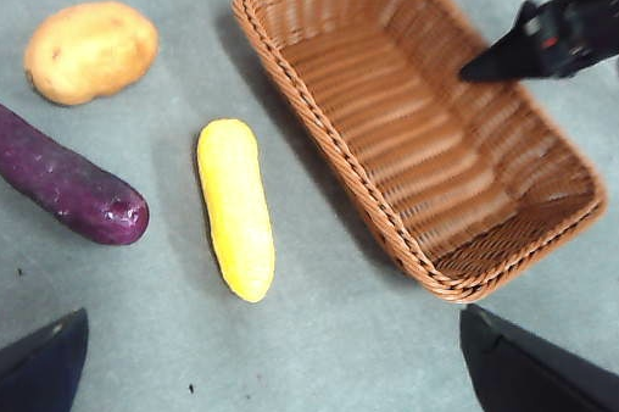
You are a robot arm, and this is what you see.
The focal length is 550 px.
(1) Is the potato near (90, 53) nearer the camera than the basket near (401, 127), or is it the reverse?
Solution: potato
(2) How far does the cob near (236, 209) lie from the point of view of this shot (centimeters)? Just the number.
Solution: 36.0
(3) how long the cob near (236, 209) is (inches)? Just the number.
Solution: 5.2
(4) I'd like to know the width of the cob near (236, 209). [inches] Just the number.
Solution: 1.6
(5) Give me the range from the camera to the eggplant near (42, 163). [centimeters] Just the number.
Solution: 33.5
